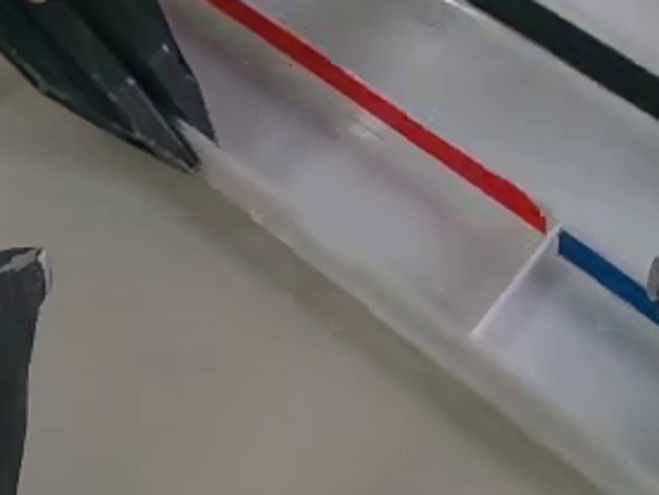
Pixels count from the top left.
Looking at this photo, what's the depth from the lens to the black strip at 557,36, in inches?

9.9in

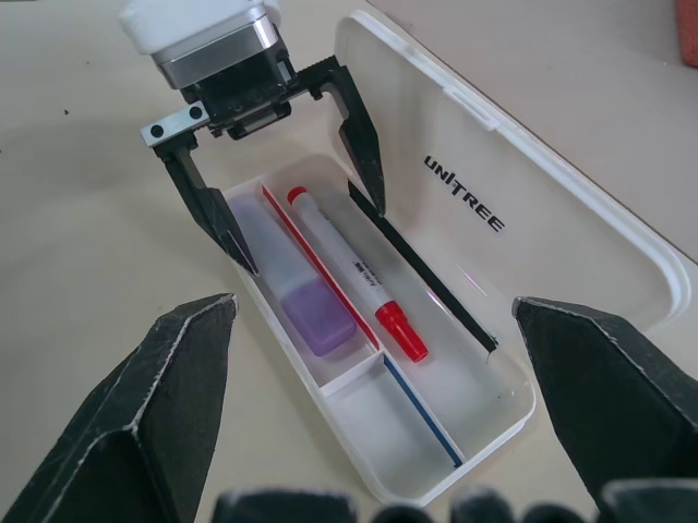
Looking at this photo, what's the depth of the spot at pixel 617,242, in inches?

5.6in

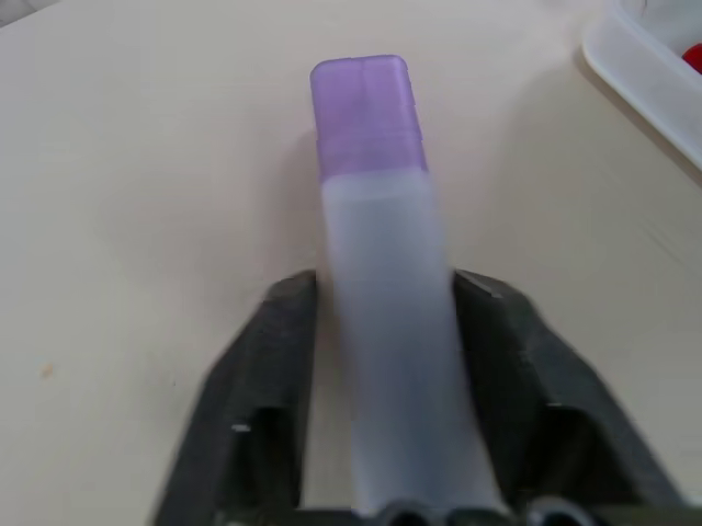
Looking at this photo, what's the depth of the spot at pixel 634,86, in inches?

5.1in

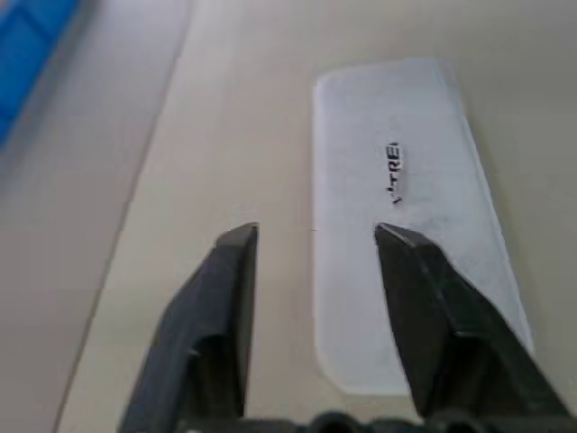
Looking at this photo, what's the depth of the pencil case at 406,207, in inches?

7.3in

